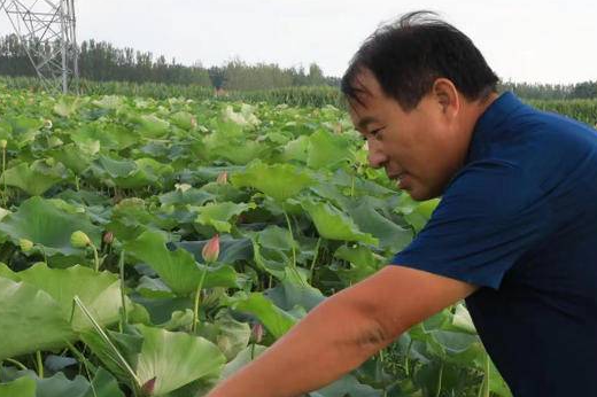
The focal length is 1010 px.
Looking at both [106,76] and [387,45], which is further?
[106,76]

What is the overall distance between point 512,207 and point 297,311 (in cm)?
87

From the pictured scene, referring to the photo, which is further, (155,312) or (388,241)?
(388,241)

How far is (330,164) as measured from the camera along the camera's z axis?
428 cm

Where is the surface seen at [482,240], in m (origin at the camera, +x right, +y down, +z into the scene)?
(0.25, 0.06, 1.36)

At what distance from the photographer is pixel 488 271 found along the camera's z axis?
1359mm

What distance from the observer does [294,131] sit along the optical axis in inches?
263

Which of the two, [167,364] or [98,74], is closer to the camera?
[167,364]

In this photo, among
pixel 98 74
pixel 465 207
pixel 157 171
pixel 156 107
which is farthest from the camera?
pixel 98 74

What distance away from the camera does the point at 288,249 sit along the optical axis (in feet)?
9.42

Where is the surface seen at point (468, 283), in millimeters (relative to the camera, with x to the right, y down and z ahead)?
(230, 115, 1359)

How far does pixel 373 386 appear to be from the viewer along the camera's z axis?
2.31 m

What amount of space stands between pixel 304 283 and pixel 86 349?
0.55 m

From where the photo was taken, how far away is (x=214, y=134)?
4705mm

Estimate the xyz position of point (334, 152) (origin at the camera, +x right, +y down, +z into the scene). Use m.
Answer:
(0.15, -0.19, 4.09)

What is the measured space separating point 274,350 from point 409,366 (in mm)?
1282

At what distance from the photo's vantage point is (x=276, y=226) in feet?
10.0

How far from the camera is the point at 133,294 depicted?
237 centimetres

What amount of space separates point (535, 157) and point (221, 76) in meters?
46.1

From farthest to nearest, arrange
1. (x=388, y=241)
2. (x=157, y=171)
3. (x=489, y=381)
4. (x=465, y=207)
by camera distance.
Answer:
(x=157, y=171) > (x=388, y=241) > (x=489, y=381) > (x=465, y=207)

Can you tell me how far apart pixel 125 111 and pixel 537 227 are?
20.7ft

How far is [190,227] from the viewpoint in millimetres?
3170

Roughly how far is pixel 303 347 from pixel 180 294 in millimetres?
966
